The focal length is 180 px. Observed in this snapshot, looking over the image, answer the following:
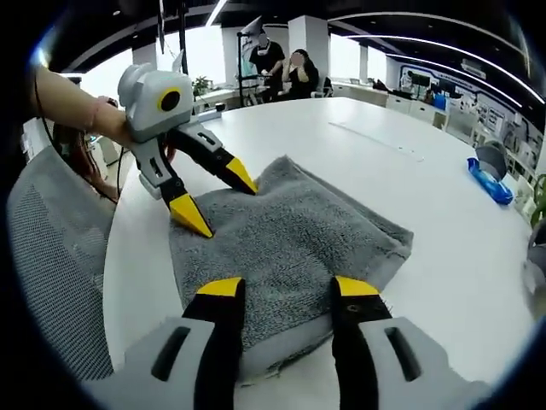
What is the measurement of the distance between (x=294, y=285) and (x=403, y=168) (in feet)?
0.955

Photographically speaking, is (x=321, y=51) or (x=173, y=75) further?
(x=321, y=51)

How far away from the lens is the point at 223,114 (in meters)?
0.681

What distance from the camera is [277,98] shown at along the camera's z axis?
2.150 m

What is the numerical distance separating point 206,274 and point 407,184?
29.0cm

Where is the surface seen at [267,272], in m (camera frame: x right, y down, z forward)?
(-0.011, 0.052, 0.121)

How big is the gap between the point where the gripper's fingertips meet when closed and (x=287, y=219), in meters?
0.046

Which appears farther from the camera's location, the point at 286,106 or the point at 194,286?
the point at 286,106

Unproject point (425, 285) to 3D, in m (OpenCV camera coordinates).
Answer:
(0.132, 0.080, 0.114)

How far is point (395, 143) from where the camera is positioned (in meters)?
0.374

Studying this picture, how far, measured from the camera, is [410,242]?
118 mm

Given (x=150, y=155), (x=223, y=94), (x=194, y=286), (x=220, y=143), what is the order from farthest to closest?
(x=223, y=94)
(x=220, y=143)
(x=150, y=155)
(x=194, y=286)

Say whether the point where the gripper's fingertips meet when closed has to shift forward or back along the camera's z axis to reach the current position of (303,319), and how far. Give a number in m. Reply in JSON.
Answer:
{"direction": "back", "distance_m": 0.035}

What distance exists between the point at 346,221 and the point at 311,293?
0.065m

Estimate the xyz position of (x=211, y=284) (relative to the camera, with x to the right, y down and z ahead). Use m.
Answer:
(-0.044, 0.051, 0.095)

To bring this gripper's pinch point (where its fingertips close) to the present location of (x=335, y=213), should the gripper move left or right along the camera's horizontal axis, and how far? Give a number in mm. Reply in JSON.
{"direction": "right", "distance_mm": 34}

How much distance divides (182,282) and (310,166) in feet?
0.783

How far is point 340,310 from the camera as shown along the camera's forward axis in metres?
0.071

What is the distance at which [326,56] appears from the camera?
3.327 meters

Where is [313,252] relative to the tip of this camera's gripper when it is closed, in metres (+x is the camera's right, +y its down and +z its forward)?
(0.011, -0.016, 0.002)

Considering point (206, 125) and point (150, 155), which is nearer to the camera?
point (150, 155)

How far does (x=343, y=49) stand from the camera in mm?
3683

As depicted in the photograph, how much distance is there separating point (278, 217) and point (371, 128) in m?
0.457

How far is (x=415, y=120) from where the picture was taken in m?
0.652

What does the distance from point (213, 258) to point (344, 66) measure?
228.38 inches

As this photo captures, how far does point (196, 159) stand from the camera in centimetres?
20.1

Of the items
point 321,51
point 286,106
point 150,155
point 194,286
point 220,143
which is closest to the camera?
point 194,286
